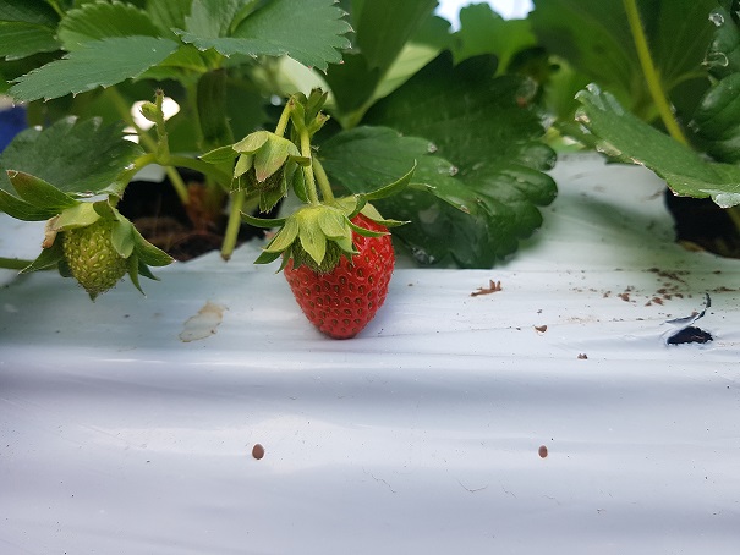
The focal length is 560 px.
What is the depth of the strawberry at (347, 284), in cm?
18.0
